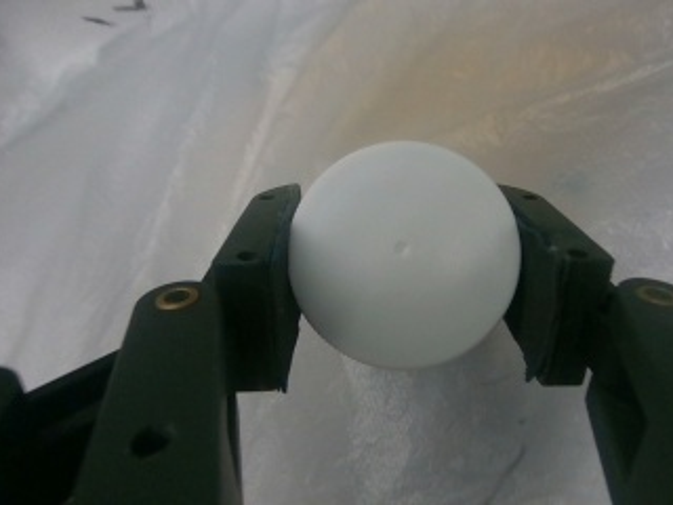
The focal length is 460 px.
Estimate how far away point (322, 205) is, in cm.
9.7
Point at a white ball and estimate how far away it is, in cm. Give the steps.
Position in the image: (404, 249)
Endpoints: (404, 142), (404, 367)
Size in pixels = 367 − 142 = 225 px
True size ≈ 4.8 cm
Distance = focal length × true size ÷ size in pixels = 460 × 4.8 ÷ 225 = 9.8 cm
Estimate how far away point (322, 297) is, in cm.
9.4
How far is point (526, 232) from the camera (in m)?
0.09
